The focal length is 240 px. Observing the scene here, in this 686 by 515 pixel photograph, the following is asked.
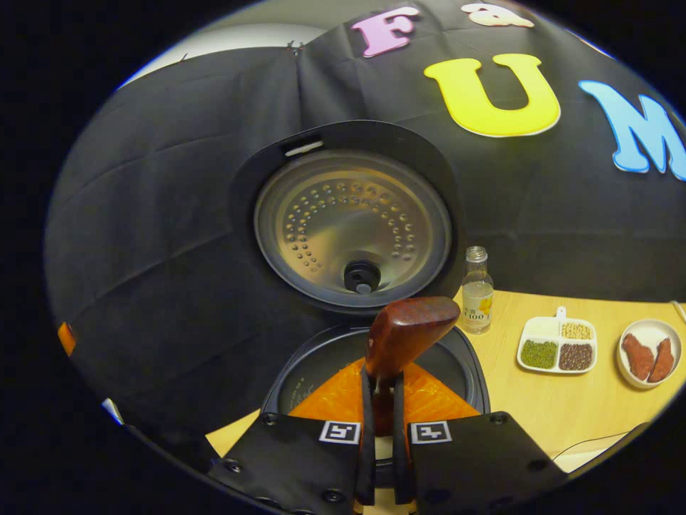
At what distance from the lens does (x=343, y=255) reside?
223 millimetres

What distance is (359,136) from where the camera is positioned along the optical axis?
139 mm

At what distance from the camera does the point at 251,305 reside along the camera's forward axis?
795 millimetres

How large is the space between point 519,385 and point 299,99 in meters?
1.297

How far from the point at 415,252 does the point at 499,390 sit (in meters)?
0.295

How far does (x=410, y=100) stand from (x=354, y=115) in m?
0.241

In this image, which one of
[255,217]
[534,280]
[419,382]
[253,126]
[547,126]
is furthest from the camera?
[253,126]

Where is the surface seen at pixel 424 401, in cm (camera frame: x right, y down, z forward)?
(3.3, 7.3, 7.9)

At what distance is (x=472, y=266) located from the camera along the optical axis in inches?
13.75

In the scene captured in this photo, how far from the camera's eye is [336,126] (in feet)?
0.446

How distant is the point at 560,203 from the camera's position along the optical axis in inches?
13.34

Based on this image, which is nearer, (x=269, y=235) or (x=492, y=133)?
(x=269, y=235)

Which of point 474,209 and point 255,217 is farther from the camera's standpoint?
point 474,209

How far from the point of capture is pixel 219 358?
0.679m

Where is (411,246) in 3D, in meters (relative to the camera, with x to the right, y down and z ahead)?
(0.061, -0.011, 0.198)

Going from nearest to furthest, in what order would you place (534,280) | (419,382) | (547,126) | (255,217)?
(419,382)
(255,217)
(547,126)
(534,280)

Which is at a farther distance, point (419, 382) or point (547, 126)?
point (547, 126)

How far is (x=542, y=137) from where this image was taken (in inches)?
11.83

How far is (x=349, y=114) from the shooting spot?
0.701 metres

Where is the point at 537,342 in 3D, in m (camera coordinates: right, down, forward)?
(0.347, 0.180, 0.279)

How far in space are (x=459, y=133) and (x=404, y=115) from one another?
0.175 meters

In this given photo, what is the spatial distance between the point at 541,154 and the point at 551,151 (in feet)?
0.104

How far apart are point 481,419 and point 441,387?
3.7 cm
